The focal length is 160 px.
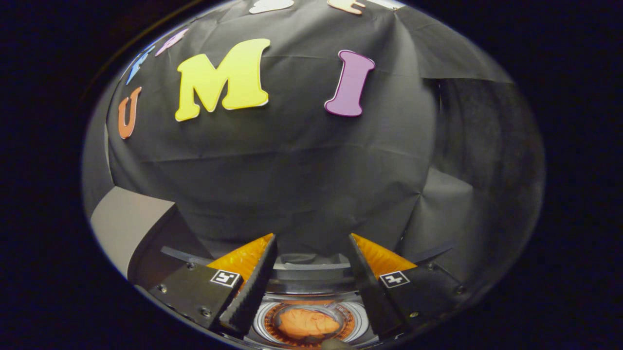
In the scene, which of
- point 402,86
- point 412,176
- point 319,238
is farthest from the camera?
point 319,238

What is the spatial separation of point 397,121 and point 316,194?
1.201ft

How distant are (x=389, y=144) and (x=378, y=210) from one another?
26.0 centimetres

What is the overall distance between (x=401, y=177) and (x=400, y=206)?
0.416 ft

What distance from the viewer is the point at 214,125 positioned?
1.176 ft

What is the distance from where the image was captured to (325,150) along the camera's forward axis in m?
0.44

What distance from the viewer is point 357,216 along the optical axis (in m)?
0.53

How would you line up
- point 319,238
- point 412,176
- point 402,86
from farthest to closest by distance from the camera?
point 319,238 > point 412,176 > point 402,86

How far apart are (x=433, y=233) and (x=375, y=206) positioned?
0.27 metres

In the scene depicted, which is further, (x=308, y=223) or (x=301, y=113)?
(x=308, y=223)

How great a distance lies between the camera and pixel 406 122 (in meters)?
0.39

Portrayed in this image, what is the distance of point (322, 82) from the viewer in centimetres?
34.0

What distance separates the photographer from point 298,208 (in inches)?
19.94

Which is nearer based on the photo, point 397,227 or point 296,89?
point 296,89

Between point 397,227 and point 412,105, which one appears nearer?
point 412,105

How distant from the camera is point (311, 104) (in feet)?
1.21

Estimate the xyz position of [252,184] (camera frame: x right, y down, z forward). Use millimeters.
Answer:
(-196, 29, 459)

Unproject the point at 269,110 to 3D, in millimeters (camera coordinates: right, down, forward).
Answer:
(-122, -199, 364)

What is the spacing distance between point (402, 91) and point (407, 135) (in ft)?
0.54

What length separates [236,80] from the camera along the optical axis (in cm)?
30.0

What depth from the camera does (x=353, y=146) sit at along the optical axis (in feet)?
1.44

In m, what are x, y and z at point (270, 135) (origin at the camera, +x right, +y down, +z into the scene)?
(-0.123, -0.127, 0.400)

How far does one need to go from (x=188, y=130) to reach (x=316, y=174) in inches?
17.73
